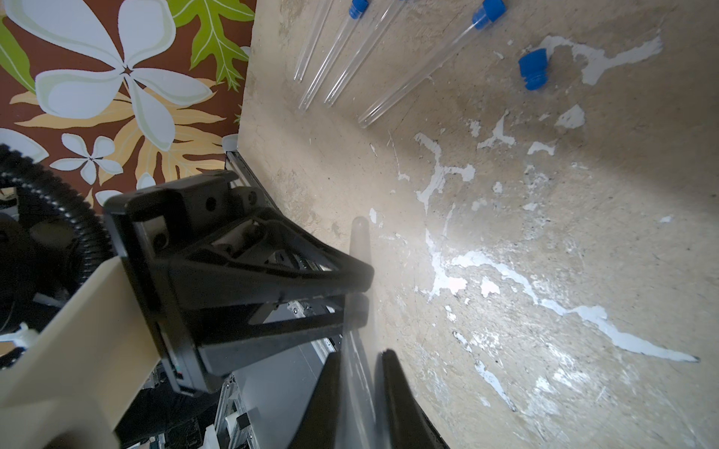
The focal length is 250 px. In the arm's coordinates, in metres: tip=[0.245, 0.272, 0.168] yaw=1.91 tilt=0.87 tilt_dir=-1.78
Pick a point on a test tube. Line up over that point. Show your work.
Test tube: at (405, 86)
Spot straight below the gripper: (498, 282)
Error right in the image ~ -0.090 m
Error up in the image ~ 0.173 m
Image right, in the arm's axes = (cos(yaw), sin(yaw)) = (cos(1.91), sin(1.91)) = (-0.333, 0.943)
Image up, in the arm's axes = (-sin(yaw), cos(yaw)) = (-0.943, -0.333)
Move = error right * image right + error up * image up = -0.090 * (-0.333, 0.943) + 0.173 * (-0.943, -0.333) = (-0.133, -0.142) m
New position = tip + move = (0.245, 0.272) + (-0.133, -0.142) = (0.112, 0.130) m
Length of the move = sqrt((-0.133)**2 + (-0.142)**2) = 0.195 m
Lined up before the move (within 0.02 m)? 0.195 >= 0.02, so no
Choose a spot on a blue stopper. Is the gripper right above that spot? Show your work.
Blue stopper: at (533, 64)
Spot straight below the gripper: (498, 282)
Error right in the image ~ 0.022 m
Error up in the image ~ 0.147 m
Image right, in the arm's axes = (cos(yaw), sin(yaw)) = (cos(1.91), sin(1.91)) = (-0.333, 0.943)
Image up, in the arm's axes = (-sin(yaw), cos(yaw)) = (-0.943, -0.333)
Move = error right * image right + error up * image up = 0.022 * (-0.333, 0.943) + 0.147 * (-0.943, -0.333) = (-0.146, -0.028) m
New position = tip + move = (0.245, 0.272) + (-0.146, -0.028) = (0.099, 0.244) m
Length of the move = sqrt((-0.146)**2 + (-0.028)**2) = 0.149 m
Lined up (within 0.02 m)? 0.149 >= 0.02, so no
